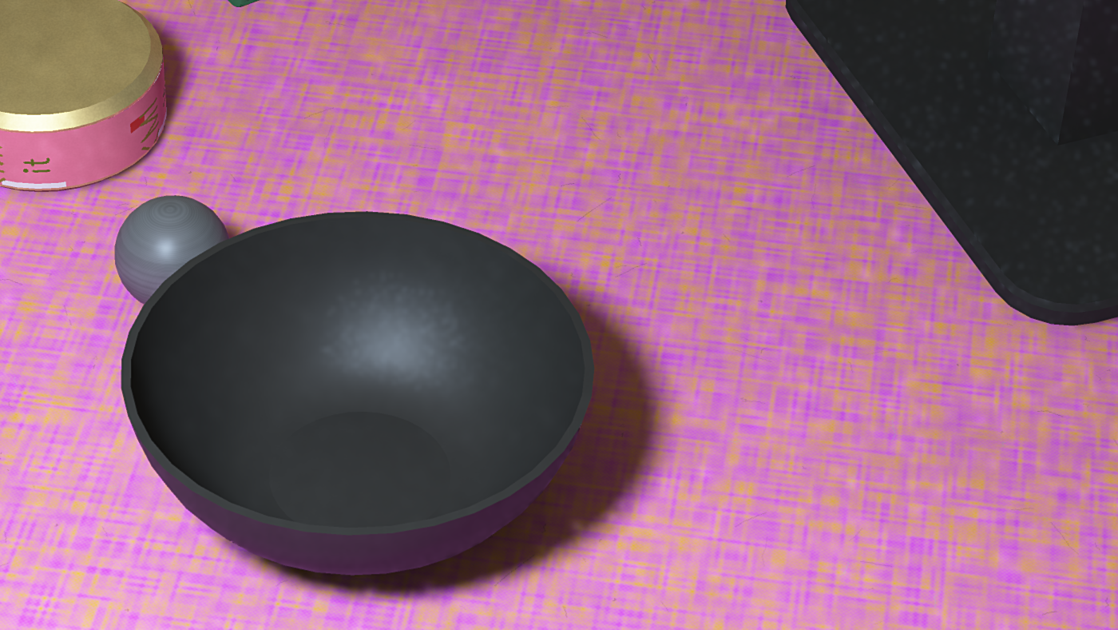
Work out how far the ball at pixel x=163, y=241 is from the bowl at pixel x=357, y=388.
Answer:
8.2 cm
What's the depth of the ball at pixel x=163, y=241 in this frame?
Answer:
102.5 cm
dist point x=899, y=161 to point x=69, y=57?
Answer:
30.4 cm
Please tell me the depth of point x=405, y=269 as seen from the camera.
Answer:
101.9 cm
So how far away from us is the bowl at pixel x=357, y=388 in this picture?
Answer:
101.9 cm
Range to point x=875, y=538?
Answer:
98.4 cm
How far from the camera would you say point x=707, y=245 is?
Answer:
108.8 cm
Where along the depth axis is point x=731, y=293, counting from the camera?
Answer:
106.9 cm
